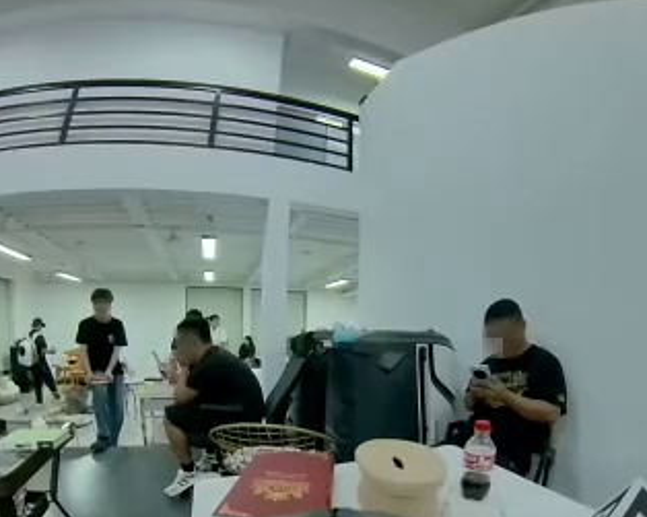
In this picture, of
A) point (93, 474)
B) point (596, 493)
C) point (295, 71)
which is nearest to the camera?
point (596, 493)

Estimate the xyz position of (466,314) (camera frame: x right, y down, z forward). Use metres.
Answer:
(0.875, 0.306, 1.779)

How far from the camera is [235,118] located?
11.016 feet

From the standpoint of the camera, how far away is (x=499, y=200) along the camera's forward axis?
169.1 cm

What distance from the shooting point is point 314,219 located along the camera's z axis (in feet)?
12.512

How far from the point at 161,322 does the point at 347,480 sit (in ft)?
20.100

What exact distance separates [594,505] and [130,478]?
2783mm

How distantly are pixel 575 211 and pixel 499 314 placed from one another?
62.2cm

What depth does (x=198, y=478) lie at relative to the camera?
141.2 centimetres

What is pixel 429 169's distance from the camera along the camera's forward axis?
234.3 cm

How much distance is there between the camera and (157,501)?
53.45 inches

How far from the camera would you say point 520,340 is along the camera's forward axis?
4.032 feet

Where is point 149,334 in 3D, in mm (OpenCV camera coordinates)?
(-3432, 1335, 5507)

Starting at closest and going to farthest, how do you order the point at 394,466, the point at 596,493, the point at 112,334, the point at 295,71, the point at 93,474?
the point at 394,466
the point at 596,493
the point at 93,474
the point at 112,334
the point at 295,71

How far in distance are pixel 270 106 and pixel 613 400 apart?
12.885 ft

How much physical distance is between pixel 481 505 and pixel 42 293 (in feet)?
24.539

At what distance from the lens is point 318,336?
6.068ft

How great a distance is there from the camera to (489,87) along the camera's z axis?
1.857 meters

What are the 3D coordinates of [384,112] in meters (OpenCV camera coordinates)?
(0.586, -1.474, 3.117)

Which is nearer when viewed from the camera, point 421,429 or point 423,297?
point 421,429

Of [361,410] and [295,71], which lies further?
[295,71]

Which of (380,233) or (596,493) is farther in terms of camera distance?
(380,233)

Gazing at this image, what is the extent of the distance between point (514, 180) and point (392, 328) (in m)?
1.423
